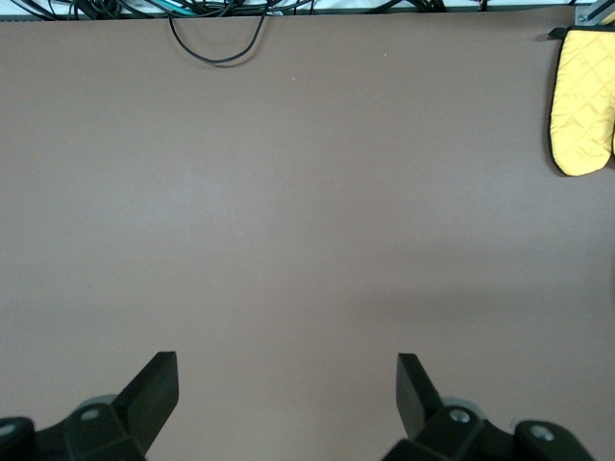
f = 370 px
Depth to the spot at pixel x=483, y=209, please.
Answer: It's about 61.1 cm away.
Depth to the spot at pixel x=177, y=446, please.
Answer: It's about 63.3 cm away.
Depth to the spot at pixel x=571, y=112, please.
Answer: It's about 58.7 cm away.
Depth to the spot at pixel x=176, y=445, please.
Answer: It's about 63.2 cm away.
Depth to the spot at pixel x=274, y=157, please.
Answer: It's about 61.3 cm away.
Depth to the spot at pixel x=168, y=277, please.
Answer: It's about 62.3 cm away.
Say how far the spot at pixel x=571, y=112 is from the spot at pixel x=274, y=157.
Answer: roughly 48.0 cm
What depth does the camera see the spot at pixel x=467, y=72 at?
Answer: About 60.4 cm.
